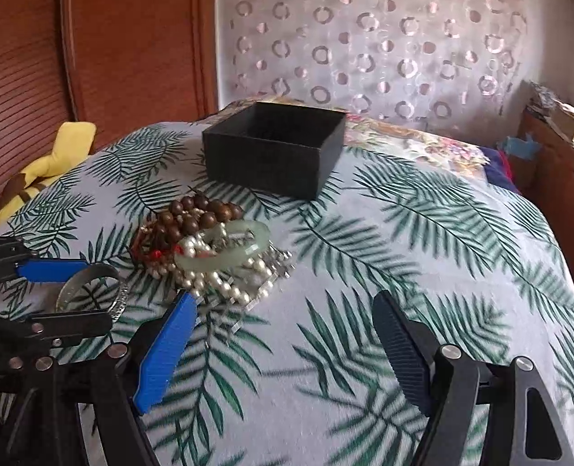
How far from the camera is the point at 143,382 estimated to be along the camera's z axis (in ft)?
0.203

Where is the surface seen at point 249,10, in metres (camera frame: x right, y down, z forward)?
(-0.293, -1.739, 1.659)

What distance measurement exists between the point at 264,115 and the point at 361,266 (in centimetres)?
24.7

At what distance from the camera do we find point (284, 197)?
0.906 feet

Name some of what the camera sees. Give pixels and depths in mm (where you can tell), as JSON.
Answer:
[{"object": "round table", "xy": [421, 279], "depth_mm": 195}, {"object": "pale green bangle", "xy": [236, 244]}, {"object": "yellow cushion", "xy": [45, 167]}]

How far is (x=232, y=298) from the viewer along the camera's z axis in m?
0.173

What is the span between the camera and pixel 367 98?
6.075ft

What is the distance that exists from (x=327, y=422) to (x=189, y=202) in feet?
0.676

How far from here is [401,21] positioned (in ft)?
4.544

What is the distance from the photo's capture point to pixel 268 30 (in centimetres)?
173.8

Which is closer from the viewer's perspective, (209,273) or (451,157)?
(209,273)

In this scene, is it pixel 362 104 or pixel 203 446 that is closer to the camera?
pixel 203 446

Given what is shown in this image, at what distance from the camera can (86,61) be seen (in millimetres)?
618

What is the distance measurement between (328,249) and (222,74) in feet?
7.842

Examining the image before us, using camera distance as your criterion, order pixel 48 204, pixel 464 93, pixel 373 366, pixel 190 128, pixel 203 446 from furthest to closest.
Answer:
1. pixel 464 93
2. pixel 190 128
3. pixel 48 204
4. pixel 373 366
5. pixel 203 446

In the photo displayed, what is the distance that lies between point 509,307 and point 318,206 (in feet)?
0.654

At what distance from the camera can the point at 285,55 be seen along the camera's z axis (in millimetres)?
1838

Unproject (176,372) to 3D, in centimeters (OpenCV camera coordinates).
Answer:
(-6.5, 8.3, 14.1)
